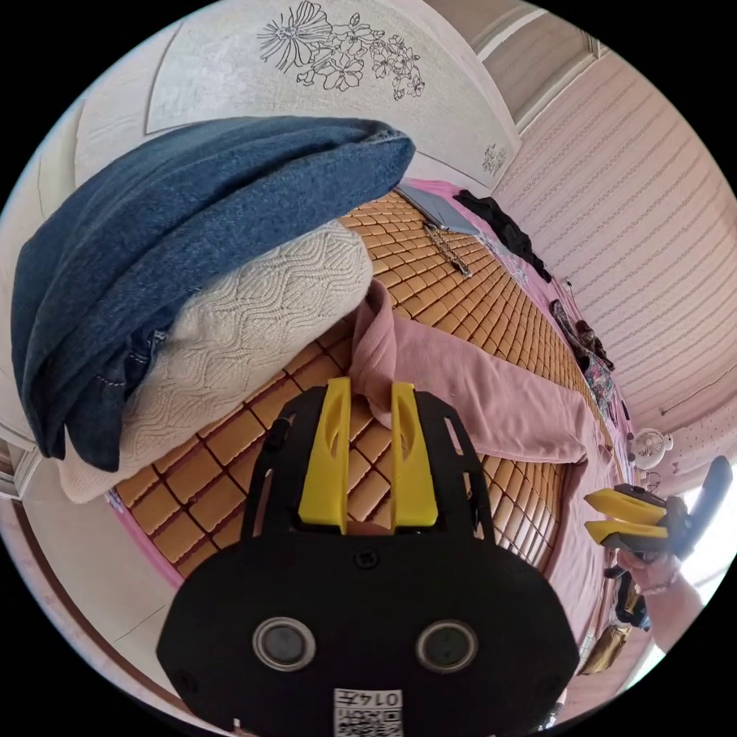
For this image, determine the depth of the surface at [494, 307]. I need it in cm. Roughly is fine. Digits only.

44

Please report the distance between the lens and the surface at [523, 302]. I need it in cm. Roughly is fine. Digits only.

58

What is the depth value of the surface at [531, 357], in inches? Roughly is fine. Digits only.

16

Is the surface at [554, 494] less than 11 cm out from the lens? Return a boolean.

false

